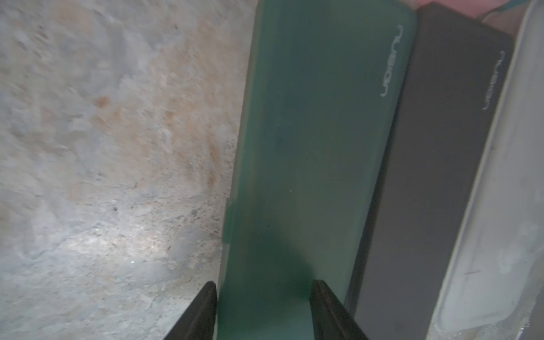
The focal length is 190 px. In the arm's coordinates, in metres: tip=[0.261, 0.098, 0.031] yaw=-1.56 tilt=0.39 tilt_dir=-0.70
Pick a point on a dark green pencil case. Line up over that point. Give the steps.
Dark green pencil case: pixel (309, 132)
Going straight down, the gripper lands at: (256, 261)
Error right in the picture ≈ 0.024 m
Error up in the picture ≈ 0.072 m
Picture right, in the arm's axes = (cos(yaw), sin(yaw)) = (cos(-1.56), sin(-1.56)) = (0.011, -1.000)
Picture up, in the arm's axes = (-sin(yaw), cos(yaw)) = (1.000, 0.011)
Move = error right · picture right + error up · picture up = 0.024 · (0.011, -1.000) + 0.072 · (1.000, 0.011) = (0.072, -0.023) m
New position = tip + move = (0.261, 0.098) + (0.072, -0.023) = (0.333, 0.075) m
Length of the move = √(0.072² + (-0.023)²) = 0.076 m
Already lined up (within 0.02 m)? 0.076 ≥ 0.02, so no
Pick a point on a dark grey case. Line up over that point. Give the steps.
Dark grey case: pixel (427, 176)
Going straight down, the gripper lands at: (256, 261)
Error right in the picture ≈ 0.105 m
Error up in the picture ≈ 0.048 m
Picture right, in the arm's axes = (cos(yaw), sin(yaw)) = (cos(-1.56), sin(-1.56)) = (0.011, -1.000)
Picture up, in the arm's axes = (-sin(yaw), cos(yaw)) = (1.000, 0.011)
Move = error right · picture right + error up · picture up = 0.105 · (0.011, -1.000) + 0.048 · (1.000, 0.011) = (0.049, -0.104) m
New position = tip + move = (0.261, 0.098) + (0.049, -0.104) = (0.310, -0.006) m
Length of the move = √(0.049² + (-0.104)²) = 0.115 m
Already lined up (within 0.02 m)? 0.115 ≥ 0.02, so no
